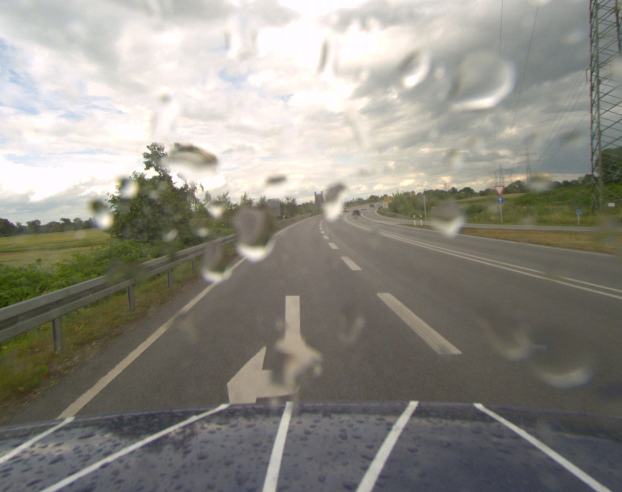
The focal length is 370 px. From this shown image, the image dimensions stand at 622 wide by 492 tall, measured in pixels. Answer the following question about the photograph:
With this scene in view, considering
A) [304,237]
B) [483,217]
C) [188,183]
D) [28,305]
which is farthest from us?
[188,183]

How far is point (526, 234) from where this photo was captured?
23.6 metres

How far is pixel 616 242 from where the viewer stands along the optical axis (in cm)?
1731

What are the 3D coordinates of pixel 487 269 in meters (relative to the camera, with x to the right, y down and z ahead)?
(4.82, 0.62, 10.60)

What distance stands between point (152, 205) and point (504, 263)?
16.9 metres

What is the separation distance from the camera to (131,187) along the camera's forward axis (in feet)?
62.8

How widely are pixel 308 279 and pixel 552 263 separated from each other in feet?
24.4

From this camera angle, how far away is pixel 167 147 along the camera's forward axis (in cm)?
6600

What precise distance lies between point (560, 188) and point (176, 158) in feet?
235

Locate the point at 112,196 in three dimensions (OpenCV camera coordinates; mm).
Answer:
(-10968, -2720, 19287)

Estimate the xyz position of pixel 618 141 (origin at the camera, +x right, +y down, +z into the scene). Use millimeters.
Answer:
(26317, -9115, 32802)

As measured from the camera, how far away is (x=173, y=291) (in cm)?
839

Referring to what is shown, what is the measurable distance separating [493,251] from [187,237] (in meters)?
15.1

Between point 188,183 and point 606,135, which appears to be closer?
point 606,135

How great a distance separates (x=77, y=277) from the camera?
29.2 ft

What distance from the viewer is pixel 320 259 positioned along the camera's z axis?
1322 centimetres

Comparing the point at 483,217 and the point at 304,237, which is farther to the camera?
the point at 483,217

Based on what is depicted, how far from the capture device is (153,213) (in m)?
18.8

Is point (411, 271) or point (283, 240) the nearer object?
point (411, 271)

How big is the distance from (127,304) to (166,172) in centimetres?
6650

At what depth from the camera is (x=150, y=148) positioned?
6530 cm

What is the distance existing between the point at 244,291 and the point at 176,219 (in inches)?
522

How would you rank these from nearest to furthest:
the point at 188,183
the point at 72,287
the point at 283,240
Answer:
the point at 72,287, the point at 283,240, the point at 188,183
